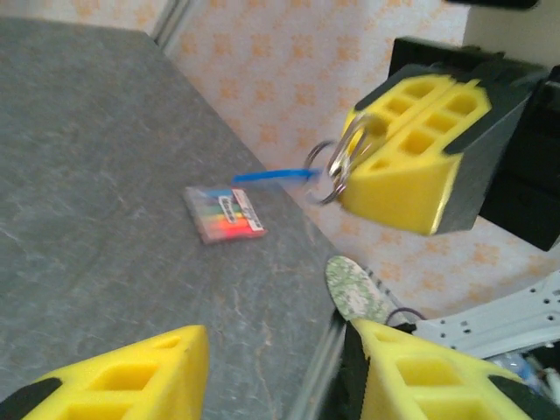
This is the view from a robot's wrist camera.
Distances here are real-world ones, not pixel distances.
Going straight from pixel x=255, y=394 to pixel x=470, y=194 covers 39.1 cm.
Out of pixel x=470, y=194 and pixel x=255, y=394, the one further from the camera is pixel x=255, y=394.
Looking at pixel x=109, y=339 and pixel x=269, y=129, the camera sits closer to pixel x=109, y=339.
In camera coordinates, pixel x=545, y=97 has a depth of 13.3 cm.
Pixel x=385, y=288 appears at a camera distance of 81.1 cm.
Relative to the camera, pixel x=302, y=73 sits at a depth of 72.1 cm.
